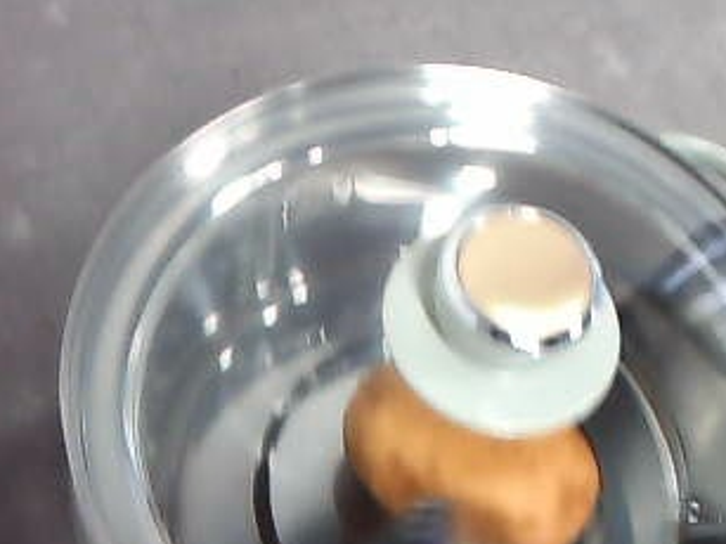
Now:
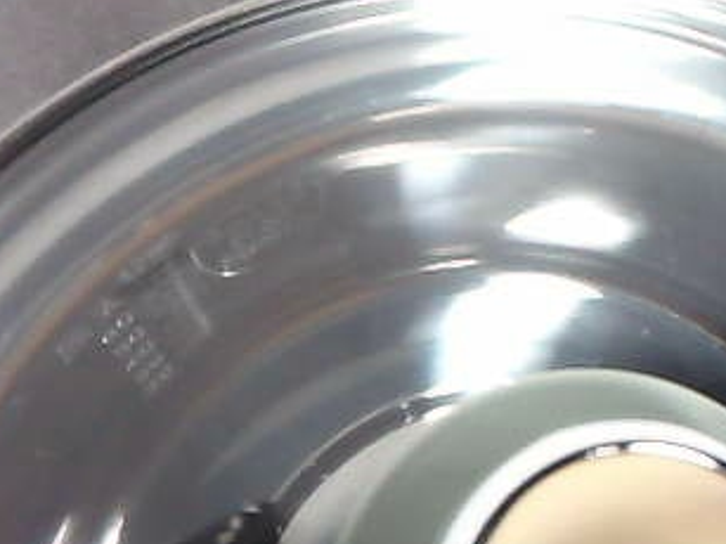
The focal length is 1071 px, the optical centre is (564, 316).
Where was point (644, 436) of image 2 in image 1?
[529, 212]
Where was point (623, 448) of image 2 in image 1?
[521, 213]
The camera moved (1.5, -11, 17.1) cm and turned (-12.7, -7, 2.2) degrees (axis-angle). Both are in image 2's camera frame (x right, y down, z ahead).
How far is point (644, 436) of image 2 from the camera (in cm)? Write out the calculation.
Same point in image 1: (529, 212)
Lens distortion: small
Corrected for the turn = (529, 212) rotated by (12.7, 7, -2.2) degrees = (653, -39)
Disparity in y = -39 - 436 = -475 px
Pixels from centre = -39 - 316 = -355 px
Depth = (focal length * move down - pixels from centre * move ahead) / disparity = (1071 * (-11) - (-355) * 17.1) / (-475) = (-11781 - (-6070.5)) / (-475) = -5710.5 / (-475) = 12.0 cm
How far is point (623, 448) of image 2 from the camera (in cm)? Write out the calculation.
Same point in image 1: (521, 213)
Lens distortion: small
Corrected for the turn = (521, 213) rotated by (12.7, 7, -2.2) degrees = (645, -38)
Disparity in y = -38 - 448 = -486 px
Pixels from centre = -38 - 316 = -354 px
Depth = (focal length * move down - pixels from centre * move ahead) / disparity = (1071 * (-11) - (-354) * 17.1) / (-486) = (-11781 - (-6053.4)) / (-486) = -5727.6 / (-486) = 11.8 cm
